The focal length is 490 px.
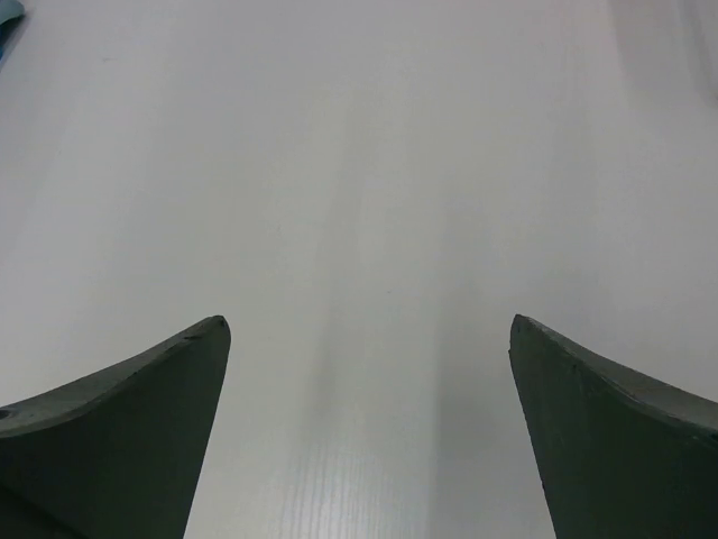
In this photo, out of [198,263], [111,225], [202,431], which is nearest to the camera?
[202,431]

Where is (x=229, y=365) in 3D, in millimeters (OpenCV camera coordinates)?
(-74, 55, 278)

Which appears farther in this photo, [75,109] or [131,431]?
[75,109]

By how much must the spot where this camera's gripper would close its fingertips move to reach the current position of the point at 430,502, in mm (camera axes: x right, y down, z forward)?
(29, 86, 65)

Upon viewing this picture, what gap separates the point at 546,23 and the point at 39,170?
423 millimetres

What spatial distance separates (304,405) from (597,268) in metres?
0.163

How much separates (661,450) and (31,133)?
544mm

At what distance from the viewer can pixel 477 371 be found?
233 millimetres

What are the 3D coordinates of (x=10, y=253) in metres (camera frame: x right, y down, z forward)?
(-0.275, -0.013, 0.388)

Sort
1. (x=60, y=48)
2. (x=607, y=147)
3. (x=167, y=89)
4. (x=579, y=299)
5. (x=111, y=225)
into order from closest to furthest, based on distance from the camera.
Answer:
(x=579, y=299), (x=607, y=147), (x=111, y=225), (x=167, y=89), (x=60, y=48)

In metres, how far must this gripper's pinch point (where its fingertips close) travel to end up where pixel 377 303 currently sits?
0.116

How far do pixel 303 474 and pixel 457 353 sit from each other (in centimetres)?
9.6

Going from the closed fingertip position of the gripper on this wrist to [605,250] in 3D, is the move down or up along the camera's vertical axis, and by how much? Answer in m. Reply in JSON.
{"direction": "up", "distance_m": 0.027}

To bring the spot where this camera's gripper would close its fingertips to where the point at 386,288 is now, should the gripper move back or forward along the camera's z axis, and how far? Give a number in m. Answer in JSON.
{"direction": "forward", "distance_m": 0.118}

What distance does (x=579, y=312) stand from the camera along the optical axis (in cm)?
22.9

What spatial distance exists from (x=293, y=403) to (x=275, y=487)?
0.041 meters

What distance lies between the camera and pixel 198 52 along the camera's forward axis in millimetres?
427

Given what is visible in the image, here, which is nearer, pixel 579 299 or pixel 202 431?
pixel 202 431

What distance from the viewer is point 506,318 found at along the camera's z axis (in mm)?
239

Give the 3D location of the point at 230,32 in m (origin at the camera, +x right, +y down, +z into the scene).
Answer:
(-0.112, -0.207, 0.425)

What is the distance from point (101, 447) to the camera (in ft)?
0.268

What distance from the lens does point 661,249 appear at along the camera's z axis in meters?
0.229

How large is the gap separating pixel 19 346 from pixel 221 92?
237mm

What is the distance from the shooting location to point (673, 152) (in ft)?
0.814

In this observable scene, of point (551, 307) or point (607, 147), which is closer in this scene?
point (551, 307)

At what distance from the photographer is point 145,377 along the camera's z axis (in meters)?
0.097

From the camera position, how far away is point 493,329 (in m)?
0.239
